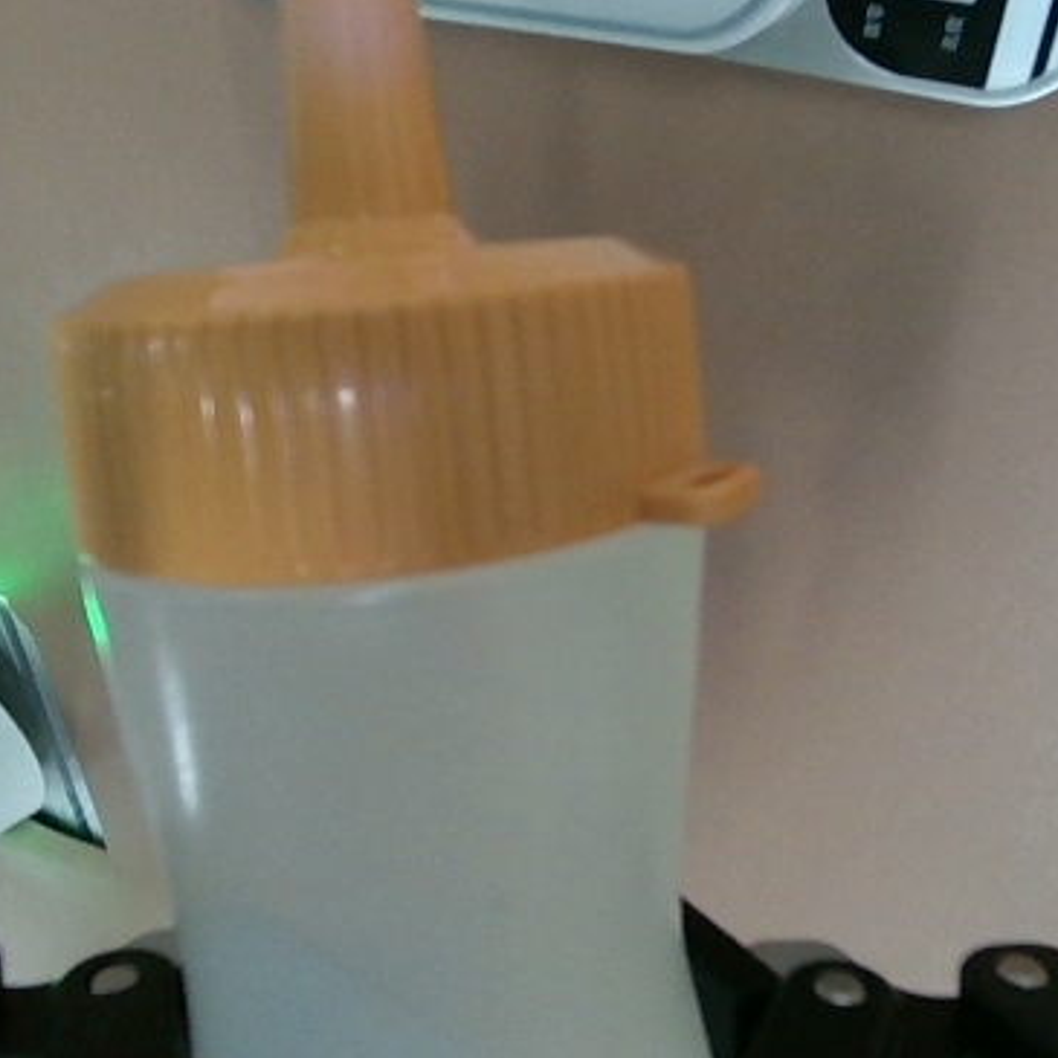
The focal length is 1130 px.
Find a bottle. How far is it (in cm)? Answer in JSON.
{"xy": [395, 482], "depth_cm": 8.1}
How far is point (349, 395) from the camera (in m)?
0.079
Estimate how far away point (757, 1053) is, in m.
0.101
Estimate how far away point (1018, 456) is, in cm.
26.5
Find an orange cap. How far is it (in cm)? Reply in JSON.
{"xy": [404, 395], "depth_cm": 7.9}
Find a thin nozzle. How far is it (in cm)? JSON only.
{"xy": [372, 184], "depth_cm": 10.4}
